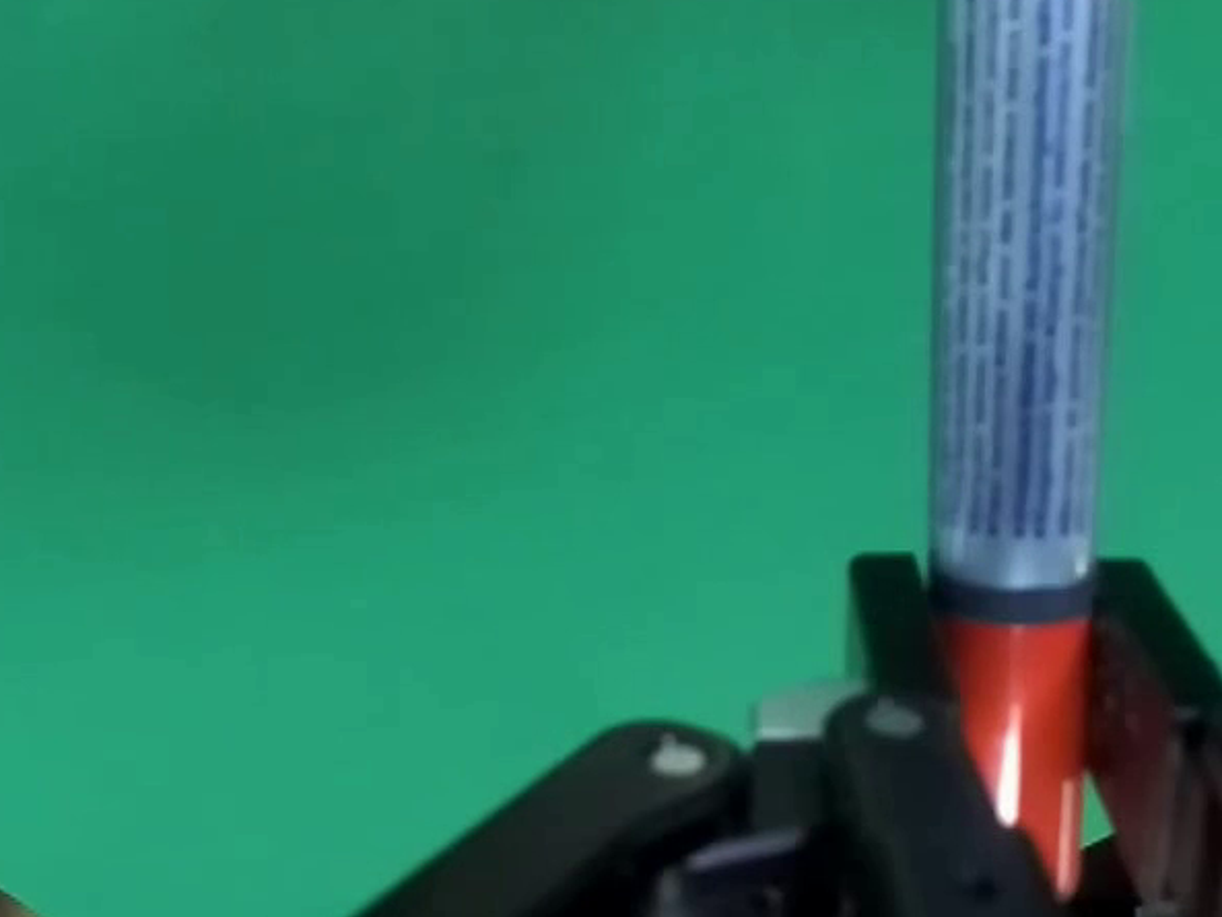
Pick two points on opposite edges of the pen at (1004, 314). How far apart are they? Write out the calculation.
Actual size ≈ 1.7 cm
Opposite edges: (936, 312), (1105, 318)
Size in the image = √((1105 − 936)² + (318 − 312)²) = 169 px
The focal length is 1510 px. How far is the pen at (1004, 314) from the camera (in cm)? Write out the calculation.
Depth = focal length × actual size / size in the image = 1510 × 1.7 / 169 = 15.2 cm
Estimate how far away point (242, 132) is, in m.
0.345
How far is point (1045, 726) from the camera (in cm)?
16.1
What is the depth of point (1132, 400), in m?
0.457
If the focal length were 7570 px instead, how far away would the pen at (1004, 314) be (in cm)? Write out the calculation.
Depth = focal length × actual size / size in the image = 7570 × 1.7 / 169 = 76.1 cm
